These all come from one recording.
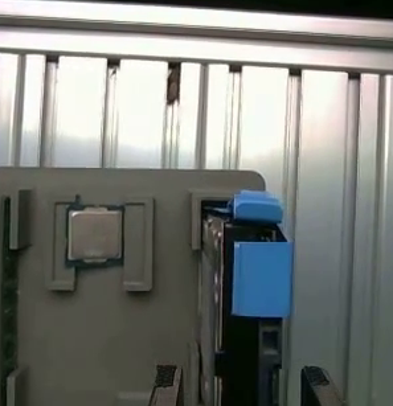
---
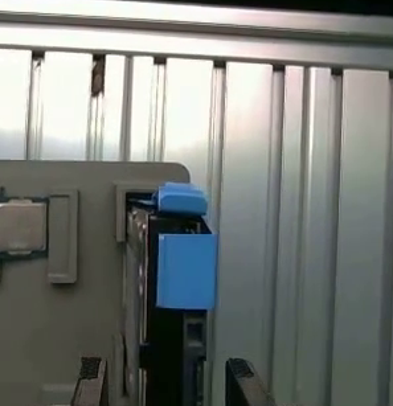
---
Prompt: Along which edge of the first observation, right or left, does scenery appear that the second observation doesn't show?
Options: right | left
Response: left

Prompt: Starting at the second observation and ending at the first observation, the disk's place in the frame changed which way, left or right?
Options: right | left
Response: right

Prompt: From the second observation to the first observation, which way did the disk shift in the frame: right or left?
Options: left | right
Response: right

